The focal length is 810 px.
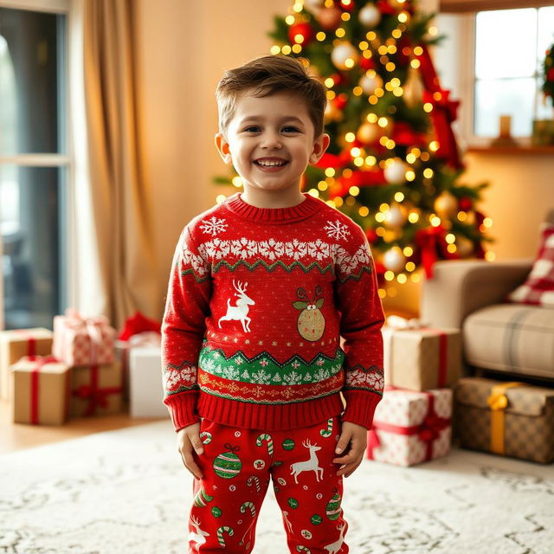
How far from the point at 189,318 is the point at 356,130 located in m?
2.44

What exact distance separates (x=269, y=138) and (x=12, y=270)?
2905 millimetres

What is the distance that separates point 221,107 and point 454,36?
326 centimetres

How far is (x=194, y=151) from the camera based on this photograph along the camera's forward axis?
416cm

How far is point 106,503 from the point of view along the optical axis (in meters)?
2.17

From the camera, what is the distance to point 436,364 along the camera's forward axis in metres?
2.64

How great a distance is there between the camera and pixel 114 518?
207cm

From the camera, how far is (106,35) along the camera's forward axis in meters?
3.71

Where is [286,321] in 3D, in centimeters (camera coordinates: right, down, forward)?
(2, 7, 126)

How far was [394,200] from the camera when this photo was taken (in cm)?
355

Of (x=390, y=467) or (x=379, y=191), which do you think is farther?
(x=379, y=191)

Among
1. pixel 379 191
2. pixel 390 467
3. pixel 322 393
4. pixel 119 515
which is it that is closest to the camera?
pixel 322 393

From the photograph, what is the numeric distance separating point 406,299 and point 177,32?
1855 mm

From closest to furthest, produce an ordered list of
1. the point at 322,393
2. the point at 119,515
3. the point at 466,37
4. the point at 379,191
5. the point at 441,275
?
the point at 322,393, the point at 119,515, the point at 441,275, the point at 379,191, the point at 466,37

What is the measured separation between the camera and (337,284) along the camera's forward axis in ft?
4.38

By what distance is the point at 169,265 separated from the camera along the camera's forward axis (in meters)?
4.14

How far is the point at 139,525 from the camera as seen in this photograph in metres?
2.03

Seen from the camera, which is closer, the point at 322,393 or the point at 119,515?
the point at 322,393

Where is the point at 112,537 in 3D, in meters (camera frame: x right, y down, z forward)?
(-0.39, 0.63, 1.95)

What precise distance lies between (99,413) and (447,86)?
8.12 ft

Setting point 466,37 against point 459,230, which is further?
point 466,37

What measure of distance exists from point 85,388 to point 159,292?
109 cm

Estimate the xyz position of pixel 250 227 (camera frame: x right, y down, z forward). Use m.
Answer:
(-0.04, -0.08, 1.29)
